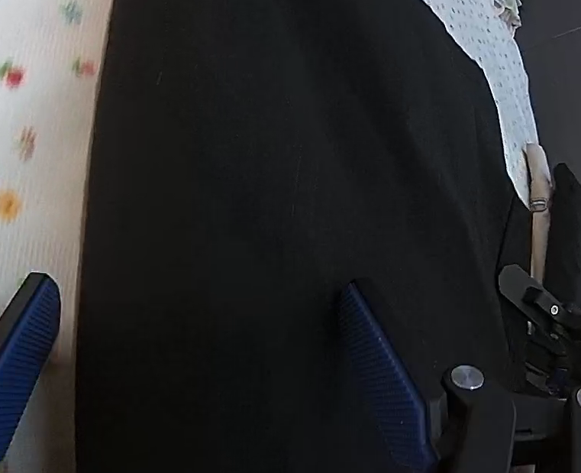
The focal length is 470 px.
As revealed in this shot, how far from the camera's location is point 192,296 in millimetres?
111

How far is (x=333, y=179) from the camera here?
0.150 m

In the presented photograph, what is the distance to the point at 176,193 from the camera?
4.43 inches

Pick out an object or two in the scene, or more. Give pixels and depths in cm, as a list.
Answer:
- folded black garment [275, 140]: 13.2 cm

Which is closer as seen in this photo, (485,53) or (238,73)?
(238,73)

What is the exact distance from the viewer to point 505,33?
67.0 centimetres

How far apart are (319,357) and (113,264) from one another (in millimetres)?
64

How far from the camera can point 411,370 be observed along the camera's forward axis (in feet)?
0.285

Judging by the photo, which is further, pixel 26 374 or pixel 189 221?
pixel 189 221

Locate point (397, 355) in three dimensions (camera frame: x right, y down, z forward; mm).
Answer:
(22, 24, 92)

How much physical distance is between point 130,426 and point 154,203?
5.5 centimetres

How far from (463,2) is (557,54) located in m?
1.193

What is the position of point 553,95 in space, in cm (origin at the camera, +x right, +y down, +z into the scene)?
(93.3, -43.1, 138.9)

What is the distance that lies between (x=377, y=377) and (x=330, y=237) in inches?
2.15

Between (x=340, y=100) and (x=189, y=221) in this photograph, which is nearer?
(x=189, y=221)

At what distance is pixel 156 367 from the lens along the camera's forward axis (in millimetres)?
106

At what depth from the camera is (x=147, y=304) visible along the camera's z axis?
0.349 feet

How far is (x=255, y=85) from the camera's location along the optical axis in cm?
13.1
